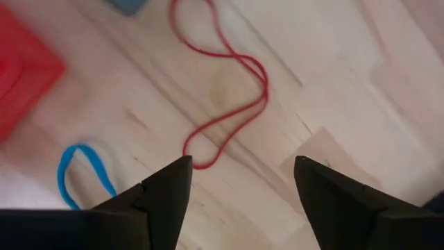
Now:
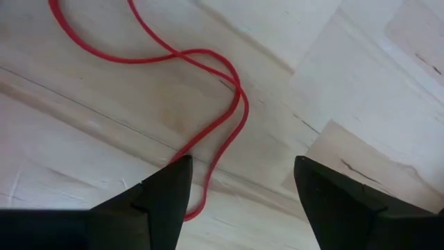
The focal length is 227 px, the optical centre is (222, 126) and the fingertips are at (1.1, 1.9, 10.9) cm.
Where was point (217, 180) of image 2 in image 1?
[231, 146]
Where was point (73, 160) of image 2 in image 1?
[144, 108]
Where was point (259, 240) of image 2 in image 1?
[251, 207]
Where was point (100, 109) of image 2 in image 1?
[174, 78]
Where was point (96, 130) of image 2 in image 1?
[167, 91]
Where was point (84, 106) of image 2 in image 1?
[165, 74]
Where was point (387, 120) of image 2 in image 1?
[363, 137]
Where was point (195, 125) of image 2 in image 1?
[230, 105]
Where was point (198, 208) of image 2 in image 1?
[211, 162]
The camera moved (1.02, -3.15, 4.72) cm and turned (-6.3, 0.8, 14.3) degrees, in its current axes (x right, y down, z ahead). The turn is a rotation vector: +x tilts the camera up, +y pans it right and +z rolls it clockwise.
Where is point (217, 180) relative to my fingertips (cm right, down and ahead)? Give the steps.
Same point in image 1: (231, 146)
Lens distortion: small
With the camera's turn undone = (231, 146) rotated by (6.3, -0.8, -14.3) degrees = (229, 119)
Shift in y = 119 - 180 = -61 px
Pixels from centre = 119 - 126 = -7 px
Depth = (focal length * move down - pixels from centre * move ahead) / shift = (227 * (-3.15) - (-7) * 4.72) / (-61) = (-715.05 - (-33.04)) / (-61) = -682.01 / (-61) = 11.2 cm
Right of the camera = (x - centre x) * depth / focal length = (217 - 222) * 11.2 / 227 = -0.2 cm
Down from the camera = (y - centre y) * depth / focal length = (180 - 126) * 11.2 / 227 = 2.7 cm
Offset = (right, down, depth) - fingertips = (-0.2, 2.7, 11.2) - (1.1, 1.9, 10.9) = (-1.3, 0.8, 0.3) cm
Is that point where the fingertips would close? yes
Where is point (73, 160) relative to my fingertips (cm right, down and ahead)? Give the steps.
Same point in image 1: (144, 108)
Lens distortion: small
With the camera's turn undone = (144, 108) rotated by (6.3, -0.8, -14.3) degrees = (134, 103)
Shift in x = 134 - 73 = 61 px
Pixels from centre = 134 - 222 = -88 px
Depth = (focal length * move right - pixels from centre * move ahead) / shift = (227 * 1.02 - (-88) * 4.72) / 61 = (231.54 - (-415.36)) / 61 = 646.9 / 61 = 10.6 cm
Right of the camera = (x - centre x) * depth / focal length = (73 - 222) * 10.6 / 227 = -7.0 cm
Down from the camera = (y - centre y) * depth / focal length = (160 - 126) * 10.6 / 227 = 1.6 cm
Offset = (right, down, depth) - fingertips = (-7.0, 1.6, 10.6) - (1.1, 1.9, 10.9) = (-8.1, -0.3, -0.3) cm
Is that point where the fingertips would close? no
